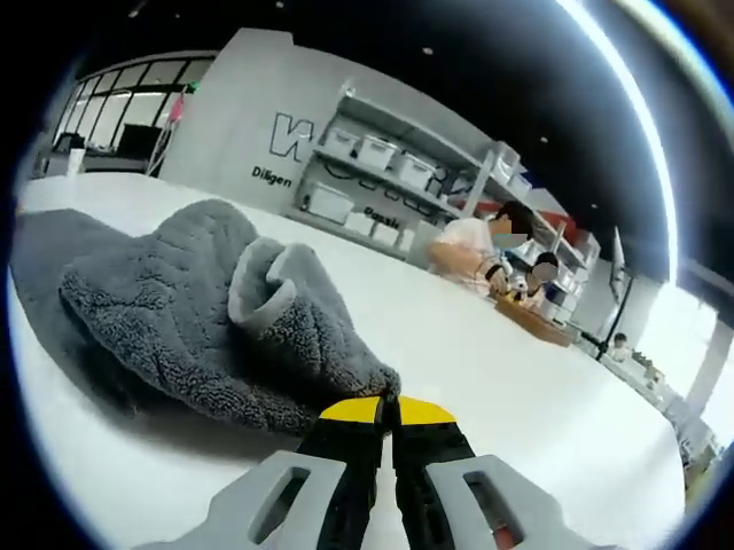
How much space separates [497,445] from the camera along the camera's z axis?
5.63 inches

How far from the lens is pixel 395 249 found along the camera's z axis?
7.462ft

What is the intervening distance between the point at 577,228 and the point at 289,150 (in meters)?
5.170

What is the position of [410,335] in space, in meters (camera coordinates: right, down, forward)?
(0.035, 0.061, 0.296)

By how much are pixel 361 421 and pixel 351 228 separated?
7.051 feet

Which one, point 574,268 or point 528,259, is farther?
point 574,268

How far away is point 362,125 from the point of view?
7.144 feet

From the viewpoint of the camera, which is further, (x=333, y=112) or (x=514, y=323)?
(x=333, y=112)

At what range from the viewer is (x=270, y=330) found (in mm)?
98

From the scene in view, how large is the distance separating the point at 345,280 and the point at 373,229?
1894 millimetres

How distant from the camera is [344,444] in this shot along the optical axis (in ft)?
0.224

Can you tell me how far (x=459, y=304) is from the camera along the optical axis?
0.645m

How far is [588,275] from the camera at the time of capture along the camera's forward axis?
3416 mm

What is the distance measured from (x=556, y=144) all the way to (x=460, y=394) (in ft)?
10.882

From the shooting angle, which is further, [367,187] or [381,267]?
[367,187]

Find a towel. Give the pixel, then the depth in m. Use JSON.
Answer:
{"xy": [217, 316], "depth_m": 0.103}

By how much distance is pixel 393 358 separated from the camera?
224 millimetres

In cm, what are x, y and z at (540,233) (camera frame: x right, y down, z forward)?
(238.3, -79.0, 302.2)
